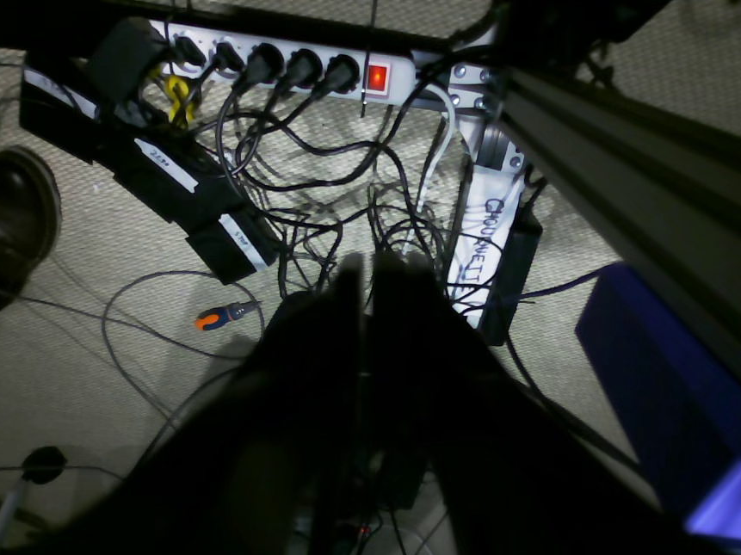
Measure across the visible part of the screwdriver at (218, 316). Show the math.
True span: about 12.6 cm
Edges: (194, 324), (259, 305)
Span in the image = sqrt((259 - 194)^2 + (324 - 305)^2) = 68 px
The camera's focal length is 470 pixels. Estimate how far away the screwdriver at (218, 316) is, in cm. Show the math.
Depth = focal length * true span / span in the image = 470 * 12.6 / 68 = 87.1 cm
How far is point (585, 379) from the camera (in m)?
0.940
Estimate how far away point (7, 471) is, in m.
1.078
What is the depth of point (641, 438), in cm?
18.5
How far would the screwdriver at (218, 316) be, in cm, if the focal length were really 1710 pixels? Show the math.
Depth = focal length * true span / span in the image = 1710 * 12.6 / 68 = 316.9 cm
